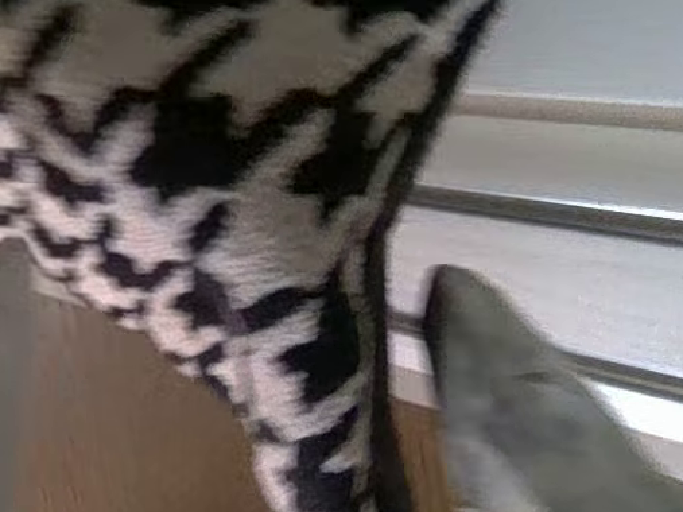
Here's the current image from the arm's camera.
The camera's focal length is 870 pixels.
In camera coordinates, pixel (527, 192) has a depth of 0.250 meters.
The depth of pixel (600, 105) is 0.233 meters.
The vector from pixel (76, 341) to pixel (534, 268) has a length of 0.301 meters.
